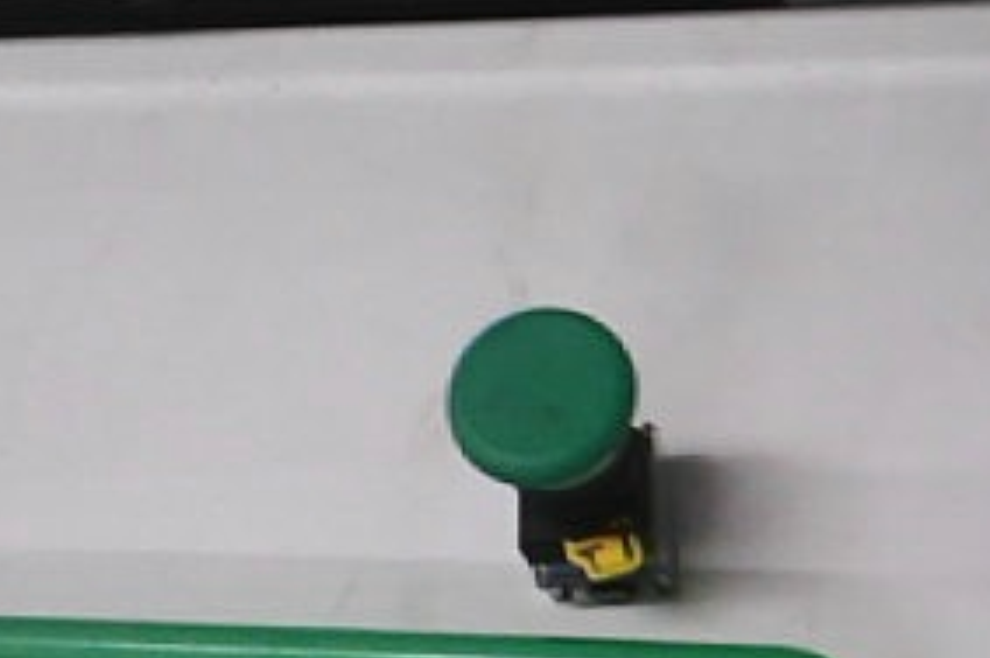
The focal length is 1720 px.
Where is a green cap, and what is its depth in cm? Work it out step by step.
Position in the image: (547, 379)
Opposite edges: (449, 399), (634, 399)
Size in pixels = 634 - 449 = 185 px
Actual size ~ 3.7 cm
Distance = focal length * actual size / size in pixels = 1720 * 3.7 / 185 = 34.4 cm
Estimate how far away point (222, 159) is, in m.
0.471
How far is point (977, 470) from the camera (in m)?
0.400
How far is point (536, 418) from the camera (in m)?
0.333
